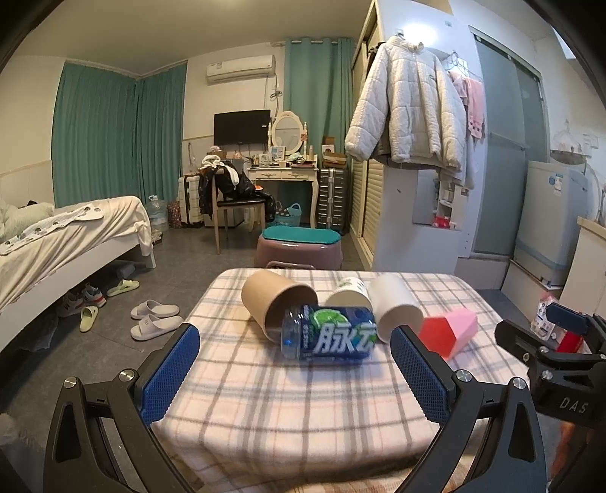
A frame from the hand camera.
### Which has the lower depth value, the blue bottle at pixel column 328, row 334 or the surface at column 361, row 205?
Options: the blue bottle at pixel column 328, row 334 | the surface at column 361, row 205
the blue bottle at pixel column 328, row 334

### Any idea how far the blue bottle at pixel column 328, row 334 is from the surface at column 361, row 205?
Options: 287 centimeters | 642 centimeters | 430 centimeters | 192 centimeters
192 centimeters

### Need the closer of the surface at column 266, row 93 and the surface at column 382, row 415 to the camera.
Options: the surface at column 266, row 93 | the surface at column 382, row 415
the surface at column 382, row 415

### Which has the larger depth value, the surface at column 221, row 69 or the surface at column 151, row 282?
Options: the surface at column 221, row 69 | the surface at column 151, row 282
the surface at column 221, row 69

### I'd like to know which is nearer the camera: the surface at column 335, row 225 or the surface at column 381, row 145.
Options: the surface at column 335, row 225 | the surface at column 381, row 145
the surface at column 381, row 145

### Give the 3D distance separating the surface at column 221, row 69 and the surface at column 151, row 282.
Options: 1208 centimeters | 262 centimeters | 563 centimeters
262 centimeters

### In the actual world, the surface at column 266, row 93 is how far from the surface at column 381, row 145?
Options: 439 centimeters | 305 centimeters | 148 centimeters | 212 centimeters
212 centimeters

